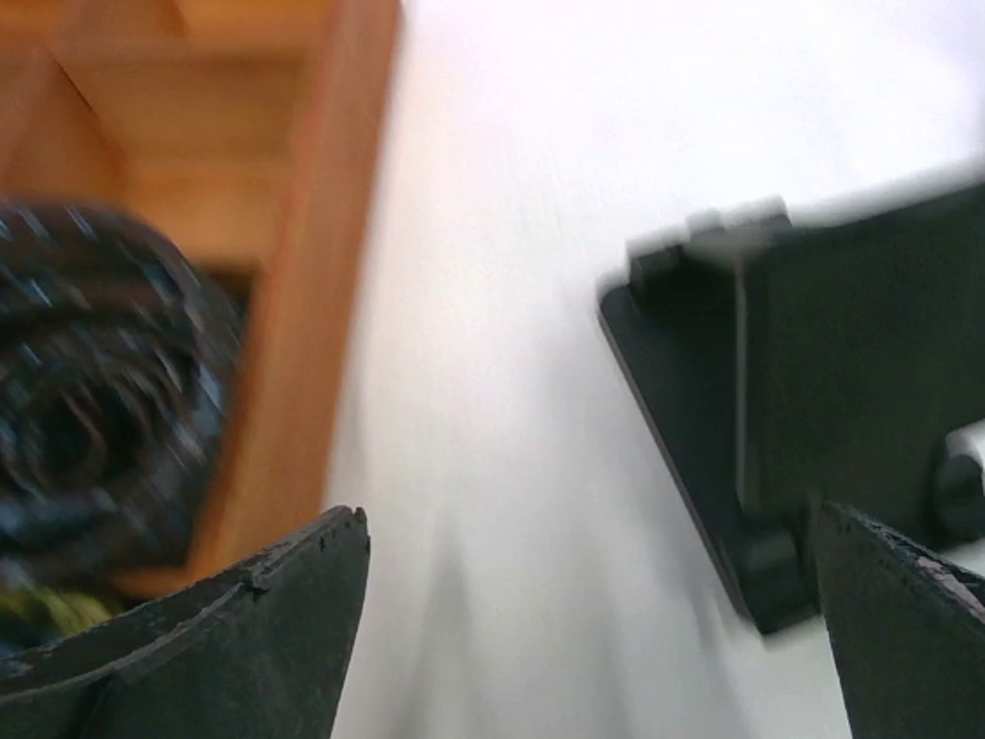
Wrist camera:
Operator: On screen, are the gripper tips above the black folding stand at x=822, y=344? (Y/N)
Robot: N
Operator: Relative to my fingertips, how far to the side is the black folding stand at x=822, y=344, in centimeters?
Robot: right by 3.9 cm
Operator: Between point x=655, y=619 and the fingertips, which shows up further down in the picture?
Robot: point x=655, y=619
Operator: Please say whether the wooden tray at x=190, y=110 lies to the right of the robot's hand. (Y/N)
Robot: N
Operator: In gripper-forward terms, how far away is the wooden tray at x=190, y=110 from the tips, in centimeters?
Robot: 15.8 cm
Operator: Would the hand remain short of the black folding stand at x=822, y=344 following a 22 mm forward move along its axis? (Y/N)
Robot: N
